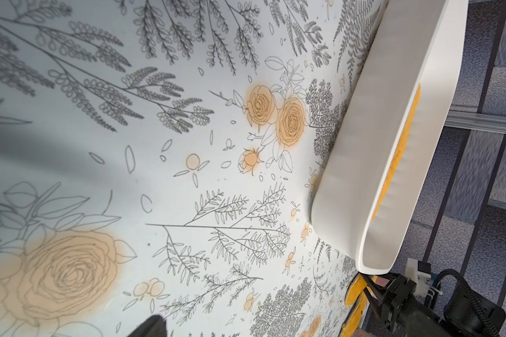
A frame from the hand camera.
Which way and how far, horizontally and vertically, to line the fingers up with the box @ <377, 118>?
Right 0.094 m, up 0.032 m

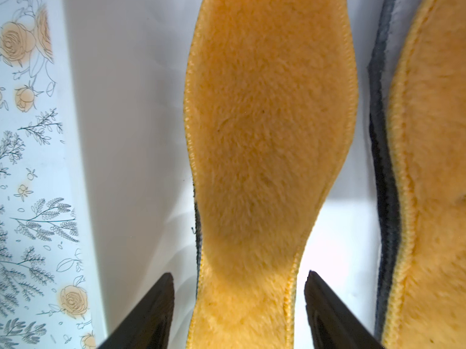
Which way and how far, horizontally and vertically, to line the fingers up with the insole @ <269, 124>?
Right 0.013 m, up 0.062 m

